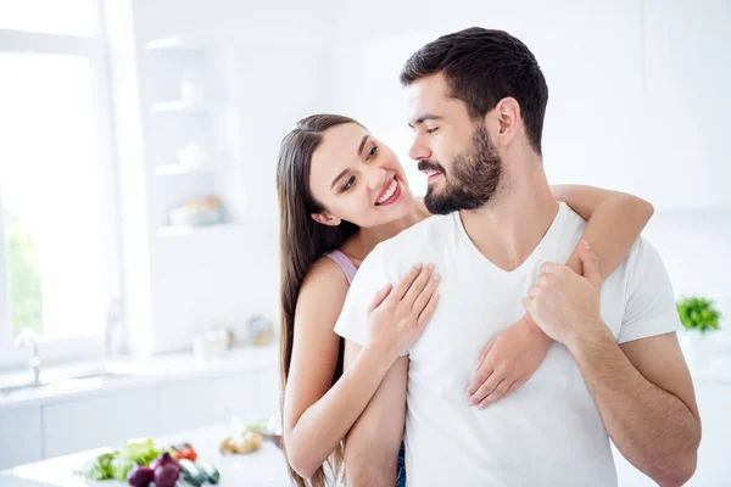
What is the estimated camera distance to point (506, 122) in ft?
5.11

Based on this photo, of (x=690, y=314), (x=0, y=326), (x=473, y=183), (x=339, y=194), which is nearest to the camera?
(x=473, y=183)

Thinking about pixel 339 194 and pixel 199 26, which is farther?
pixel 199 26

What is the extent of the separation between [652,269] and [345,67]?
11.4 feet

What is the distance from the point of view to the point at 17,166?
421 cm

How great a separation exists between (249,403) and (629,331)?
294 cm

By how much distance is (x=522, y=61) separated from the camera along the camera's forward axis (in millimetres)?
1583

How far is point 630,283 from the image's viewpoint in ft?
5.02

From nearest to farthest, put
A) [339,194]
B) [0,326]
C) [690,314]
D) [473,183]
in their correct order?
1. [473,183]
2. [339,194]
3. [690,314]
4. [0,326]

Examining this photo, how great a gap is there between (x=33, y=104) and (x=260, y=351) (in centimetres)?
172

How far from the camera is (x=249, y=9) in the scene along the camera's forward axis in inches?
184

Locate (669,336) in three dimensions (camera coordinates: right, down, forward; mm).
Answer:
(550, 169, 1507)

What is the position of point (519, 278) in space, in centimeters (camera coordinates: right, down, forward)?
(28, 6, 152)

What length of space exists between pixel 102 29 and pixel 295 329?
10.4 ft

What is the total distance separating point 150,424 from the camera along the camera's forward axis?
389 centimetres

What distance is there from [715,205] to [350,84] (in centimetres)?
217

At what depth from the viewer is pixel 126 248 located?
4453 millimetres

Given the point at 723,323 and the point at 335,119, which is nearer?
the point at 335,119

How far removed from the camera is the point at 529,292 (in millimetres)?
1475

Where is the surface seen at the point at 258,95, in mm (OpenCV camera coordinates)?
(-586, -813, 4574)

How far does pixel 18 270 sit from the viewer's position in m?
4.18

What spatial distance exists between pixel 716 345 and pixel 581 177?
2.99 feet

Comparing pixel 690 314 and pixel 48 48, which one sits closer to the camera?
pixel 690 314
